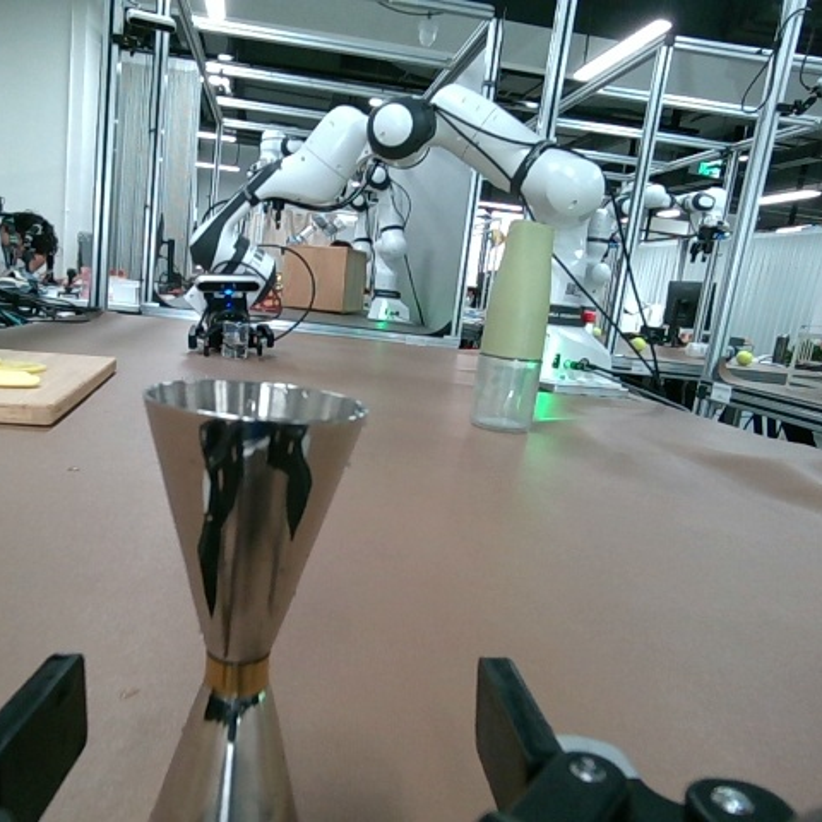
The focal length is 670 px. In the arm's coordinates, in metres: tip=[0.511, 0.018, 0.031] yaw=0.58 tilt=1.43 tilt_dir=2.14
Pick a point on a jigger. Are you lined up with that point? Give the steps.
Jigger: pixel (254, 454)
Spot straight below the gripper: (280, 719)
Offset right in the image ≈ -0.010 m
Offset up in the image ≈ -0.024 m (as if seen from straight overhead; perspective puts the point's pixel above the landing spot)
Image right, in the arm's axes = (cos(yaw), sin(yaw)) = (cos(0.58), sin(0.58)) = (0.836, 0.548)
Image up, in the arm's axes = (-sin(yaw), cos(yaw)) = (-0.548, 0.836)
Move = offset right · image right + offset up · image up = -0.010 · (0.836, 0.548) + (-0.024) · (-0.548, 0.836) = (0.005, -0.026) m
Goal = tip + move = (0.511, 0.018) + (0.005, -0.026) = (0.516, -0.008) m
Length of the move = √(0.005² + (-0.026)²) = 0.026 m
Lined up (within 0.02 m)? 0.026 ≥ 0.02, so no
